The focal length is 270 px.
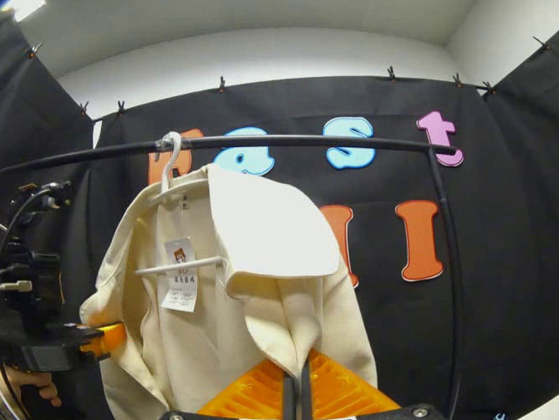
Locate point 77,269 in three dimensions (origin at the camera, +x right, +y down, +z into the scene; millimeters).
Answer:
(-829, 261, 826)

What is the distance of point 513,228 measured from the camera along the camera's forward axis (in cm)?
86.0

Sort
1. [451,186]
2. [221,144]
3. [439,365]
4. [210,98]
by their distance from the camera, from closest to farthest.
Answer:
[221,144] < [439,365] < [451,186] < [210,98]

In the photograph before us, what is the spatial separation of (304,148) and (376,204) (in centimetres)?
39.1

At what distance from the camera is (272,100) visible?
4.008ft

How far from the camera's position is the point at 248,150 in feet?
3.578

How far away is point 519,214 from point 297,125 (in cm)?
116.9

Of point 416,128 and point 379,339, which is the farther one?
point 416,128

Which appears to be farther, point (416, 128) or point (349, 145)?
point (416, 128)

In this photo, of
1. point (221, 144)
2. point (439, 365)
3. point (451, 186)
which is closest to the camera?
point (221, 144)

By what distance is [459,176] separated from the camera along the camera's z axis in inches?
39.10

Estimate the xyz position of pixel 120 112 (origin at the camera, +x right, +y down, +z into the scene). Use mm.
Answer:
(-879, -618, 1190)

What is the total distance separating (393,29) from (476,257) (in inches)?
116.07

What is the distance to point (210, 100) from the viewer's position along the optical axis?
1.244 m

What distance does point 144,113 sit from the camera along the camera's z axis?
3.920ft

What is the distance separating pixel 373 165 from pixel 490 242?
64.3 cm

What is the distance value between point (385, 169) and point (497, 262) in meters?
0.682

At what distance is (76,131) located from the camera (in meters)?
0.960

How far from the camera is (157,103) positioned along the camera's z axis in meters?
1.228

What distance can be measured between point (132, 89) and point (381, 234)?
179.3 centimetres

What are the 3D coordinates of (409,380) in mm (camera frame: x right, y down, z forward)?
(480, 718, 713)

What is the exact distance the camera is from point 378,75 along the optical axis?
130.2cm

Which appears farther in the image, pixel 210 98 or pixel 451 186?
pixel 210 98
